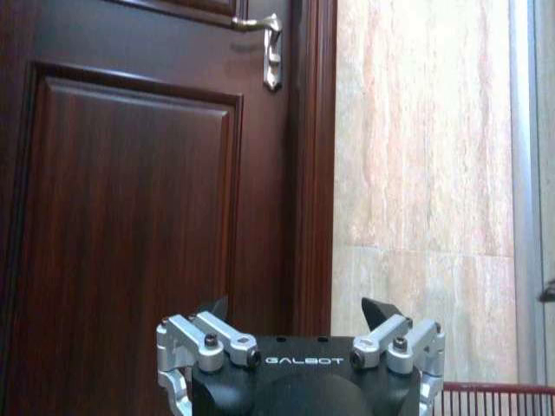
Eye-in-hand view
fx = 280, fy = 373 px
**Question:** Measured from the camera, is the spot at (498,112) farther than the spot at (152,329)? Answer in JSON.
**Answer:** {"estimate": true}

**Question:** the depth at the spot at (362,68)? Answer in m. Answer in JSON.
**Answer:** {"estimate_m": 0.629}

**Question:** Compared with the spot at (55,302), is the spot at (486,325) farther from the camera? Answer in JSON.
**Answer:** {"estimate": true}

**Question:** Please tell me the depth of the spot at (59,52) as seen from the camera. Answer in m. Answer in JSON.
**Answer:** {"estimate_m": 0.578}

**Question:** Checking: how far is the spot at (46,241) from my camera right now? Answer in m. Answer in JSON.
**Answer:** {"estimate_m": 0.556}

